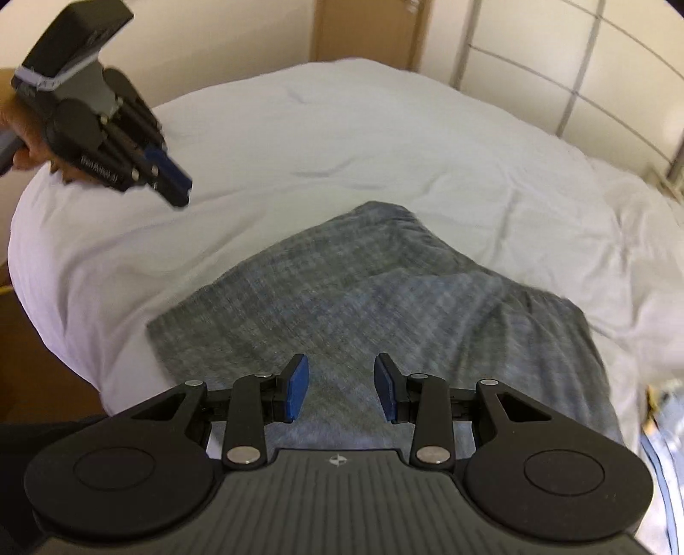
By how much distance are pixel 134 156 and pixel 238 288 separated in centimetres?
15.8

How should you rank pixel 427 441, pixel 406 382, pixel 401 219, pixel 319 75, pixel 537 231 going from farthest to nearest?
pixel 319 75 > pixel 537 231 > pixel 401 219 > pixel 406 382 > pixel 427 441

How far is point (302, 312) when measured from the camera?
0.29m

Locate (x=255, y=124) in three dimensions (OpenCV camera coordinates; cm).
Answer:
(-18.8, -35.4, 58.4)

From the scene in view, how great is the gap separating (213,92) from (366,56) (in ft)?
5.59

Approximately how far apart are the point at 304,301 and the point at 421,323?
0.367ft

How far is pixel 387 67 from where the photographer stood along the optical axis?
110.9 cm

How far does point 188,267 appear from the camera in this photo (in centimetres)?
31.6

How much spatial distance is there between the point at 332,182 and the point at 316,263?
20.0 centimetres

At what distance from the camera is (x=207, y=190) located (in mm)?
404

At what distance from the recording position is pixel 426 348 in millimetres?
287

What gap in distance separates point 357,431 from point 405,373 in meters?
0.07

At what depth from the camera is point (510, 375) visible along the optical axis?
0.869 ft

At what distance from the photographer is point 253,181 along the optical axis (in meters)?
0.44

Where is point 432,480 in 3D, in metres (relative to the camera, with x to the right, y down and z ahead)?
(0.016, 0.034, 0.050)

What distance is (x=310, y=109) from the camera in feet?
2.12

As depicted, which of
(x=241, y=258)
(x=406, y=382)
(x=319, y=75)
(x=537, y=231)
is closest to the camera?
(x=406, y=382)

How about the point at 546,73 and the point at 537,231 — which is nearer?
the point at 537,231

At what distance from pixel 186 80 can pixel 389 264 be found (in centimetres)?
177.3

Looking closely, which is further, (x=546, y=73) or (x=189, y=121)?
(x=546, y=73)

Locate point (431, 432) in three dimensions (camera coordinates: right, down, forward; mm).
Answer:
(19, 31, 66)

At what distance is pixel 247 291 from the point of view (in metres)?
0.30

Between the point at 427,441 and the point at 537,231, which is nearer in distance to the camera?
the point at 427,441
